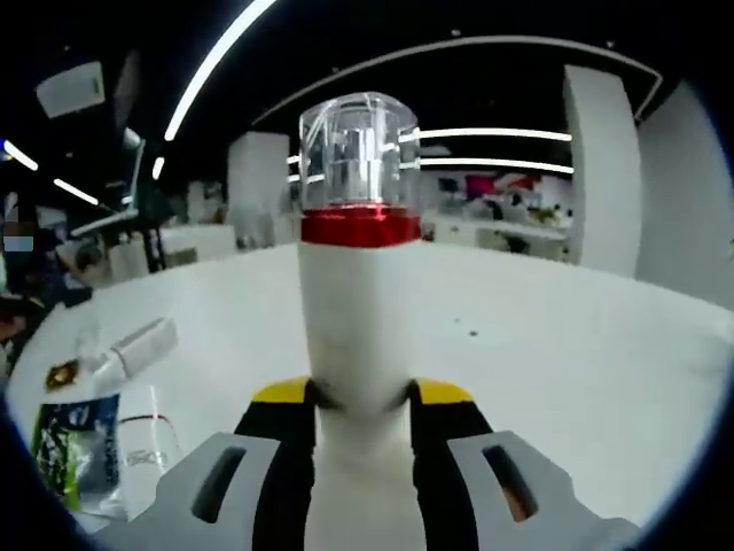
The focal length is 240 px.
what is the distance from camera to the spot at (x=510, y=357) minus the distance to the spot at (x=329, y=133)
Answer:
Around 13.0 cm
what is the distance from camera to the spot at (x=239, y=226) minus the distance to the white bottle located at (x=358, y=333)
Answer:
Around 376.9 cm
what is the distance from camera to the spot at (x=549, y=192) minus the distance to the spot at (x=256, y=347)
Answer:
Around 303.5 cm
